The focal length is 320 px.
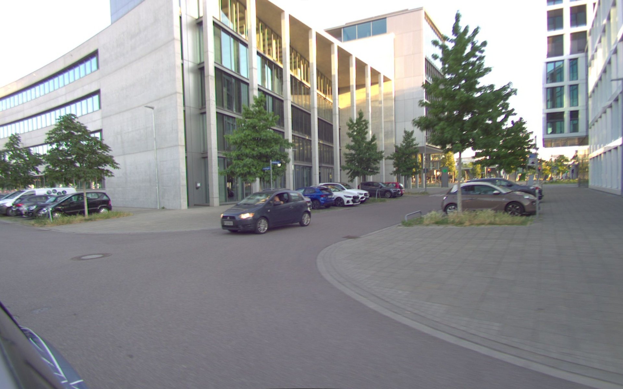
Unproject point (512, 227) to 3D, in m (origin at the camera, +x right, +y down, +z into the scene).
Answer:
(6.23, 0.99, 9.80)

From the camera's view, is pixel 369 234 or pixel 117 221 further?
pixel 117 221

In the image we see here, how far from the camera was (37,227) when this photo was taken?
1641 centimetres

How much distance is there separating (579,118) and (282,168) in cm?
4614

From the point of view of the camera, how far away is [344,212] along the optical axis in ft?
62.5

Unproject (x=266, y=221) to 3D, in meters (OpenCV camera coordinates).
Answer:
(-1.41, 0.96, 11.31)

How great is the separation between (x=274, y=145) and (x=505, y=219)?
11.6 meters

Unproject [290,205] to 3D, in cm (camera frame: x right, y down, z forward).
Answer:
(-62, 45, 1244)

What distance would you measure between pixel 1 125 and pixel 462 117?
55.2m

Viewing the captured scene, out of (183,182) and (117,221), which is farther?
(183,182)

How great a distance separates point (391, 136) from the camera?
52.8 m

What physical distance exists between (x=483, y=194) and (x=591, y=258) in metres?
8.07

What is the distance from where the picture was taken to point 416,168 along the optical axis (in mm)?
37607

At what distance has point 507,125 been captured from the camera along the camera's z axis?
1089 cm

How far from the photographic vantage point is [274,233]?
37.3 ft

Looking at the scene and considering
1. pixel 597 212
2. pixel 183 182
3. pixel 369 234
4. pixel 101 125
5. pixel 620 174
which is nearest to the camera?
pixel 369 234

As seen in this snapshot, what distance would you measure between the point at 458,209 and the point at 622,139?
17.0 m

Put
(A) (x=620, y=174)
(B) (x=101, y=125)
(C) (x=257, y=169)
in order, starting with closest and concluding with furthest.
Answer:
(C) (x=257, y=169) → (A) (x=620, y=174) → (B) (x=101, y=125)

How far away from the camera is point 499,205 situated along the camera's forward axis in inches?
517

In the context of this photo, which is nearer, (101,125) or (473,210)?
(473,210)

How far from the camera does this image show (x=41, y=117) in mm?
37421

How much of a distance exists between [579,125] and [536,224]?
45.4m

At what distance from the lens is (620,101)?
23438 mm
